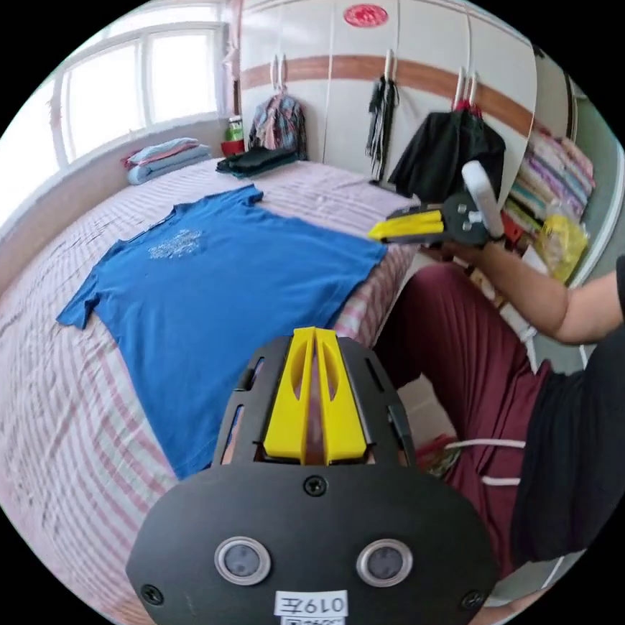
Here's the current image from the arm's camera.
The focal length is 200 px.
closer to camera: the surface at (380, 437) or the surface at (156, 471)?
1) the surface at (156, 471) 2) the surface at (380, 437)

2

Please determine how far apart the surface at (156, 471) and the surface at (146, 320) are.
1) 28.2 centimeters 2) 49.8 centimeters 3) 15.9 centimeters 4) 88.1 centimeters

1

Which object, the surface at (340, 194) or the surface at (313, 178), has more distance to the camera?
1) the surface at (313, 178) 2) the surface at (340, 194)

1

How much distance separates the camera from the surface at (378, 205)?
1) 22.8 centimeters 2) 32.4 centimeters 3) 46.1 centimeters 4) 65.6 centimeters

4

